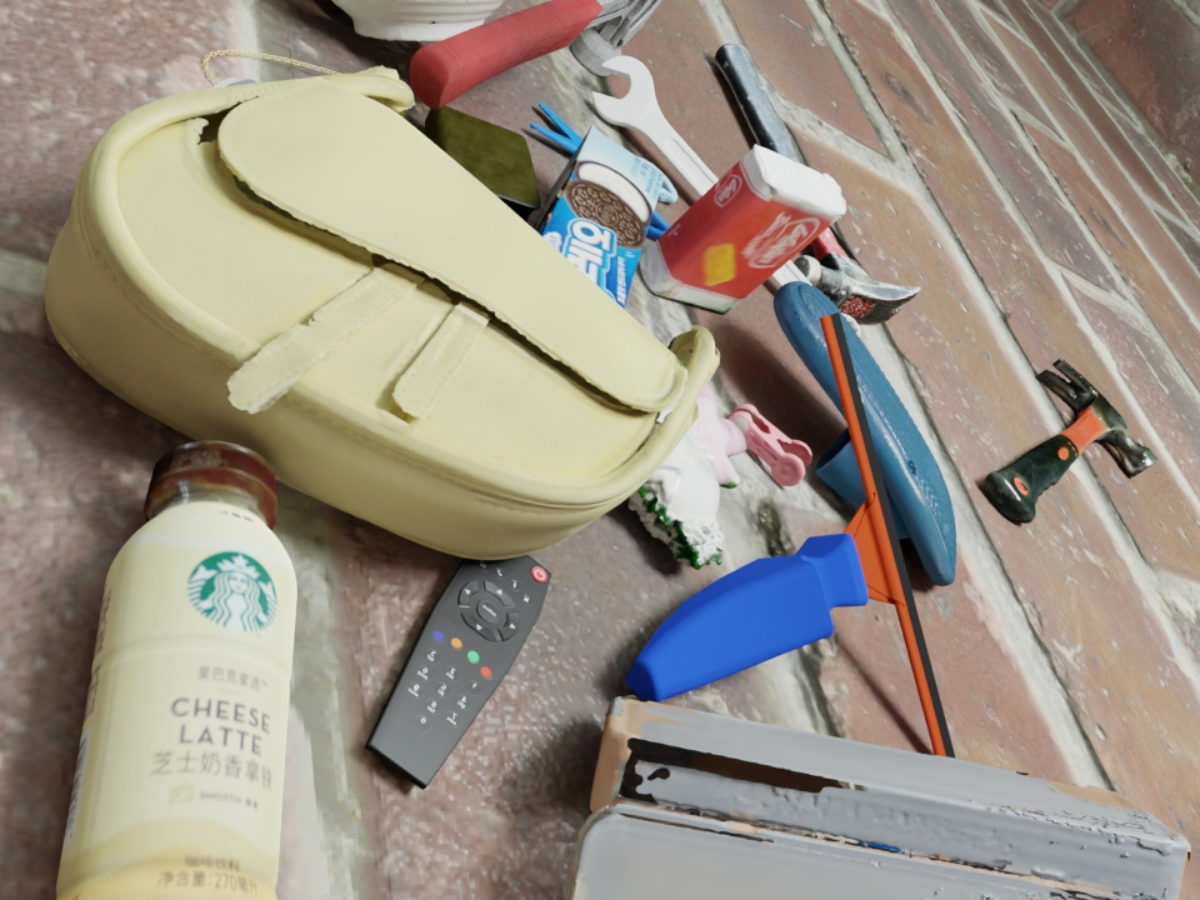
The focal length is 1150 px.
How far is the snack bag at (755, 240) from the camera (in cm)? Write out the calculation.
Edges: (674, 301), (810, 168)
True span across the line of sight ~ 11.9 cm
Apparent span = sqrt((810 - 674)**2 + (301 - 168)**2) = 190 px
Distance = focal length * true span / apparent span = 1150 * 11.9 / 190 = 72.0 cm
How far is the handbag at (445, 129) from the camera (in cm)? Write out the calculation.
Edges: (212, 50), (539, 199)
True span across the line of sight ~ 19.3 cm
Apparent span = sqrt((539 - 212)**2 + (199 - 50)**2) = 359 px
Distance = focal length * true span / apparent span = 1150 * 19.3 / 359 = 61.8 cm
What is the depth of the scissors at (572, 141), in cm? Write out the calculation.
Edges: (534, 105), (669, 223)
True span across the line of sight ~ 12.2 cm
Apparent span = sqrt((669 - 534)**2 + (223 - 105)**2) = 179 px
Distance = focal length * true span / apparent span = 1150 * 12.2 / 179 = 78.4 cm
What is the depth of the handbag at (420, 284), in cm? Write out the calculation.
Edges: (115, 123), (595, 522)
True span across the line of sight ~ 24.2 cm
Apparent span = sqrt((595 - 115)**2 + (522 - 123)**2) = 624 px
Distance = focal length * true span / apparent span = 1150 * 24.2 / 624 = 44.6 cm
